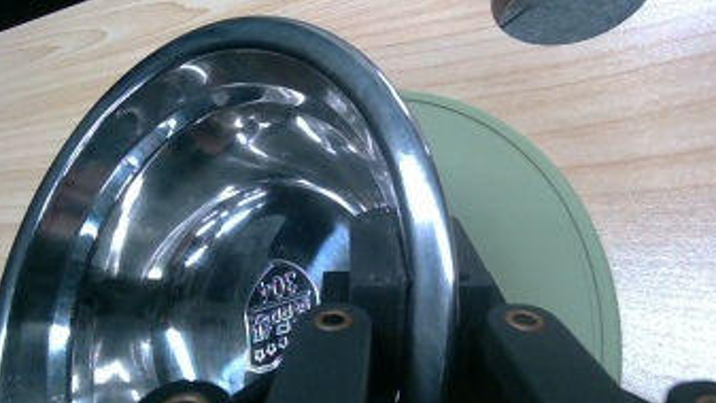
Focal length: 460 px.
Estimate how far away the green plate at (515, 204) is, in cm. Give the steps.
Real size: about 9.1 cm
Opposite edges: (445, 97), (619, 369)
Size in pixels = sqrt((619 - 445)^2 + (369 - 97)^2) = 323 px
Distance = focal length * real size / size in pixels = 460 * 9.1 / 323 = 13.0 cm
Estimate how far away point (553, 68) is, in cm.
14.1
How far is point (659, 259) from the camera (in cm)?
11.0
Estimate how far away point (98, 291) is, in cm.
17.3
